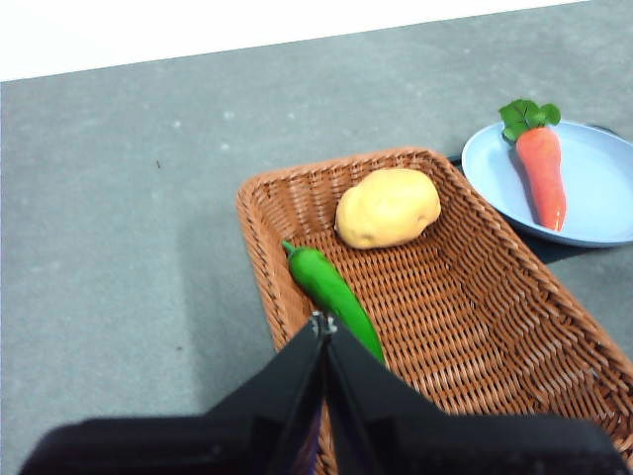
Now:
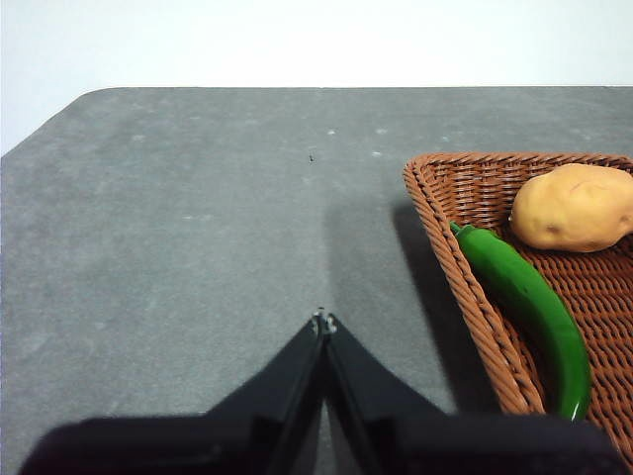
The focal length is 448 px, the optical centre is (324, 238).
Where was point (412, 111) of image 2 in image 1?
[259, 81]
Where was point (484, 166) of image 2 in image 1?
[311, 178]
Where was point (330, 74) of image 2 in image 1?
[168, 44]
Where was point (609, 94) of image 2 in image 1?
[444, 31]
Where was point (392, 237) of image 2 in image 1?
[242, 251]
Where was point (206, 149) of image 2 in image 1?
[43, 172]
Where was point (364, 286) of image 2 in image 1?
[218, 315]
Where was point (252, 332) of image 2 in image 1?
[118, 391]
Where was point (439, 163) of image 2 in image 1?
[271, 183]
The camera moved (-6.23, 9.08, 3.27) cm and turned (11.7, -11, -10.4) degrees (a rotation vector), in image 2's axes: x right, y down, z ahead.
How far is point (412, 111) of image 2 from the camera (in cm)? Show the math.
Same point in image 1: (259, 81)
Lens distortion: small
Without the rotation = (259, 81) rotated by (-11.7, 11, 10.4) degrees = (366, 177)
Shift in y = 177 - 111 = 66 px
Pixels from centre = 177 - 238 = -61 px
Depth = (focal length * move down - pixels from centre * move ahead) / shift = (448 * 9.08 - (-61) * 3.27) / 66 = (4067.84 - (-199.47)) / 66 = 4267.31 / 66 = 64.7 cm
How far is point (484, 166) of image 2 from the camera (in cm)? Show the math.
Same point in image 1: (311, 178)
Lens distortion: small
Without the rotation = (311, 178) rotated by (-11.7, 11, 10.4) degrees = (400, 276)
Shift in y = 276 - 166 = 110 px
Pixels from centre = 276 - 238 = 38 px
Depth = (focal length * move down - pixels from centre * move ahead) / shift = (448 * 9.08 - 38 * 3.27) / 110 = (4067.84 - 124.26) / 110 = 3943.58 / 110 = 35.9 cm
